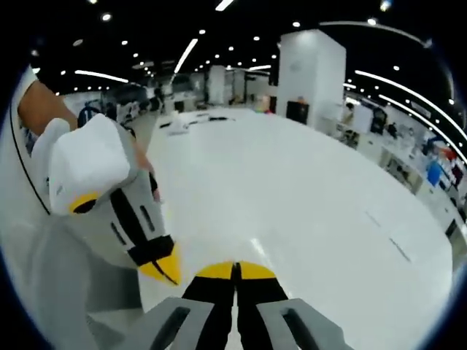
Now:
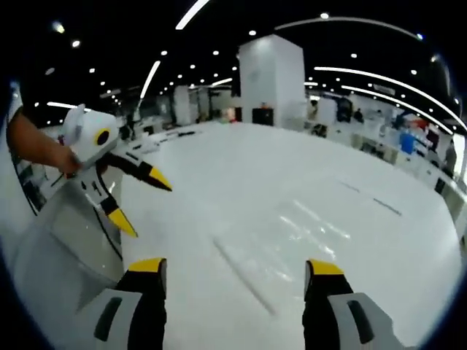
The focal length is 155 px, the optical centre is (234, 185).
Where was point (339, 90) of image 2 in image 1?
[376, 99]
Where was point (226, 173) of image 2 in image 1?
[254, 178]
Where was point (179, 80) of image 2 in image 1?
[215, 60]
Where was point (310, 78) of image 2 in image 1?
[349, 80]
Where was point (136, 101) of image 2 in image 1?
[169, 75]
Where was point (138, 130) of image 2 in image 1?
[168, 103]
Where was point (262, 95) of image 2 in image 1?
[299, 89]
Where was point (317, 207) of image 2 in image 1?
[335, 237]
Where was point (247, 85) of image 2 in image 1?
[285, 76]
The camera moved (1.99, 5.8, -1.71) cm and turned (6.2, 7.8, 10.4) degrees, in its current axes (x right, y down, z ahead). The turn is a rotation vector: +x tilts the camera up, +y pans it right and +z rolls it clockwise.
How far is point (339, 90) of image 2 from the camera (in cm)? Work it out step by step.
Same point in image 1: (376, 99)
Lens distortion: too large to triangulate
Depth by eye ≈ 305.7 cm
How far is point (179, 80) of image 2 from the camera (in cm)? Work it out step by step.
Same point in image 1: (215, 60)
Lens distortion: too large to triangulate
Depth by eye ≈ 386.9 cm
